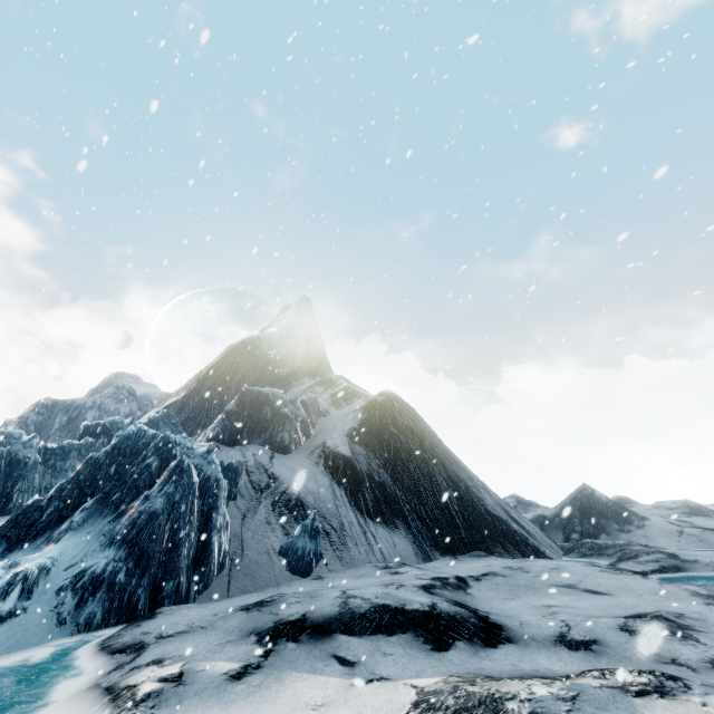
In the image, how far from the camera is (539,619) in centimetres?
749

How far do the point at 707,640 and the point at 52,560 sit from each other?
14.5 meters

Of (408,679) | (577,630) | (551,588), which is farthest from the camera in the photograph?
(551,588)

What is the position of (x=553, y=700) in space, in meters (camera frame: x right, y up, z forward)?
(2.17, -3.79, 3.94)

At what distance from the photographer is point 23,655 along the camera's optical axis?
7191 mm

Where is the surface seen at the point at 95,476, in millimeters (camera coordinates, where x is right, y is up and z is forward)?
(-9572, -4388, 13062)

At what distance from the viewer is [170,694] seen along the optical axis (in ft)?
16.5

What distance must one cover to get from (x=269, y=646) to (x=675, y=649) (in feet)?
21.9

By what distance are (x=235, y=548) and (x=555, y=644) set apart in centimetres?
1052

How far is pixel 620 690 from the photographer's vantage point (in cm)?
399

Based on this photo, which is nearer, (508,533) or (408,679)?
(408,679)

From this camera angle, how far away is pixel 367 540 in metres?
14.7

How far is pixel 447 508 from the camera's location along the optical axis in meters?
18.7

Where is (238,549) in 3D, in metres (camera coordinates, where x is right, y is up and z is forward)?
(-4.32, -7.00, 12.98)

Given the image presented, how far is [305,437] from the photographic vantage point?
2223 cm

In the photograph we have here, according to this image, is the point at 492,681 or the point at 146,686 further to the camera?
the point at 146,686

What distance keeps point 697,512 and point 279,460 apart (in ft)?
160

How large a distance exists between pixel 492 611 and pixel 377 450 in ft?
42.8

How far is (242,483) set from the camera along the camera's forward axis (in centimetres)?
1675

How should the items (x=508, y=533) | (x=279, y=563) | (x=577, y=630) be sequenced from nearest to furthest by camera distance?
1. (x=577, y=630)
2. (x=279, y=563)
3. (x=508, y=533)

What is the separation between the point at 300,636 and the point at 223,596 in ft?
18.6

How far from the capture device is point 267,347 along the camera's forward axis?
147 feet
